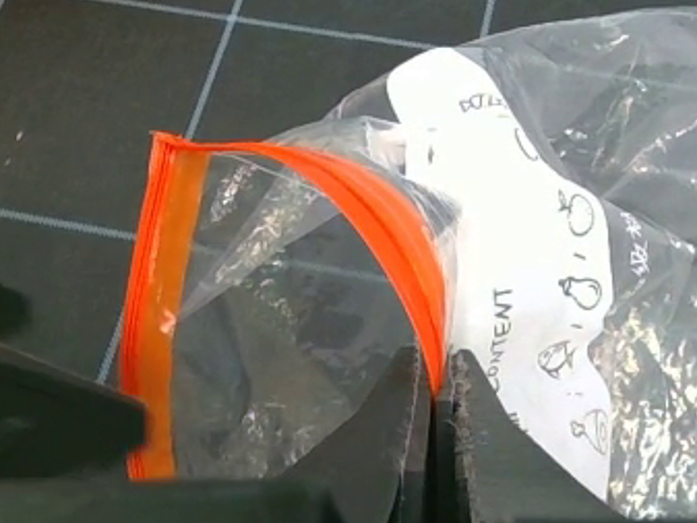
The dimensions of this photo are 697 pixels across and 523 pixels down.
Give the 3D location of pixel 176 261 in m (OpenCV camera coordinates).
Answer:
(-0.041, 0.000, 0.202)

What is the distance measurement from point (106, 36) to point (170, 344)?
0.659 feet

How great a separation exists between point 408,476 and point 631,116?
0.267 m

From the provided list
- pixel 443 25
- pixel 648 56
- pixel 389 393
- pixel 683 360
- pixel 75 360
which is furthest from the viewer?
pixel 443 25

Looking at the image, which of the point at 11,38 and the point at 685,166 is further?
the point at 11,38

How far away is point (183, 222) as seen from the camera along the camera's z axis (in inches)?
7.83

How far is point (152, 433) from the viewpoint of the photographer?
8.18 inches

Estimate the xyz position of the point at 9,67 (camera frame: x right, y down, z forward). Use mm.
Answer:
(-142, -82, 363)

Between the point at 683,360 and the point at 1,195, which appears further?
the point at 1,195

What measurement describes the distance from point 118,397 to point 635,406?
175 mm

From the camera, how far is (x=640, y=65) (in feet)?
1.066

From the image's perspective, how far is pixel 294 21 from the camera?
35.7 centimetres

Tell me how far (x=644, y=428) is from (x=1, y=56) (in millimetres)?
304

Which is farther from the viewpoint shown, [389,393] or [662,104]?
[662,104]

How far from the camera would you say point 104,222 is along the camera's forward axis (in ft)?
1.076

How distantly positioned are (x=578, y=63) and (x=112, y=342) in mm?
212

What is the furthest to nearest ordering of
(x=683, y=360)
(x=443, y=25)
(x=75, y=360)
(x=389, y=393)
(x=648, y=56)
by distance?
(x=443, y=25) > (x=648, y=56) > (x=75, y=360) > (x=683, y=360) > (x=389, y=393)

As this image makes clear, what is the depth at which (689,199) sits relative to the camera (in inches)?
11.90

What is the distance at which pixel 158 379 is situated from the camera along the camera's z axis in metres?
0.213

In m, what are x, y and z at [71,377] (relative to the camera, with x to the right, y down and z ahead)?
(-0.059, 0.025, 0.183)

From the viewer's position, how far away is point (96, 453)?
0.194 m

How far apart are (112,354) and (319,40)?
0.155 m

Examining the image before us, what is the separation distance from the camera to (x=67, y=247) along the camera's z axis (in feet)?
1.067
